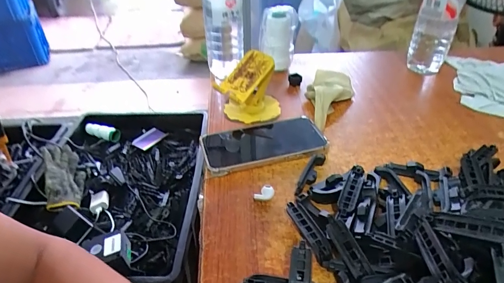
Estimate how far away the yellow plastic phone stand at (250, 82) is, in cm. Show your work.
Opposite edges: (249, 50), (249, 124)
Actual size ≈ 11.7 cm
Apparent size = 124 − 50 = 74 px
Focal length ≈ 340 px
Depth = focal length × actual size / apparent size = 340 × 11.7 / 74 = 53.8 cm
